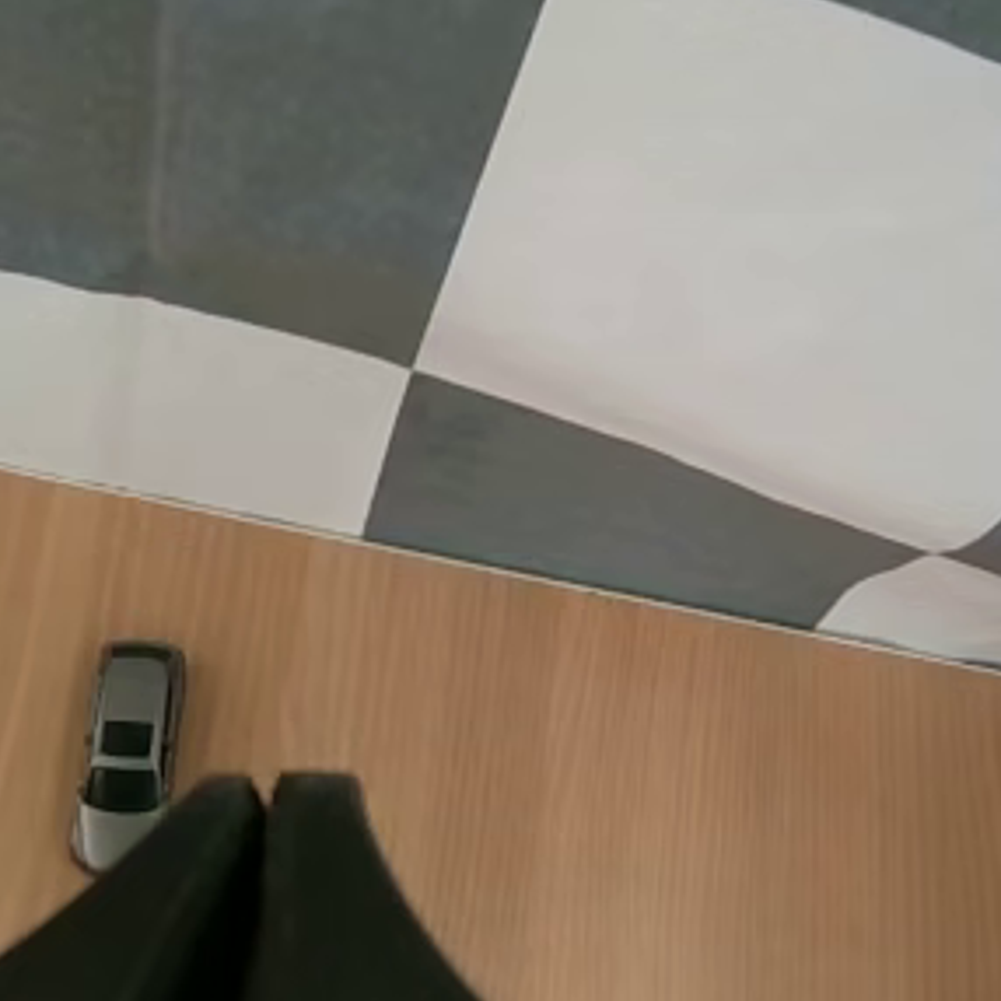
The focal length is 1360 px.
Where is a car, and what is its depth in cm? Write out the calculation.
Pixel: (145, 677)
Endpoints: (88, 751), (174, 766)
Size in pixels = √((174 − 88)² + (766 − 751)²) = 87 px
Physical size ≈ 2.4 cm
Depth = focal length × physical size / size in pixels = 1360 × 2.4 / 87 = 37.5 cm
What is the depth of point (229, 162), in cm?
32.0
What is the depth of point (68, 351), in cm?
38.9
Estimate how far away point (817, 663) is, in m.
0.455
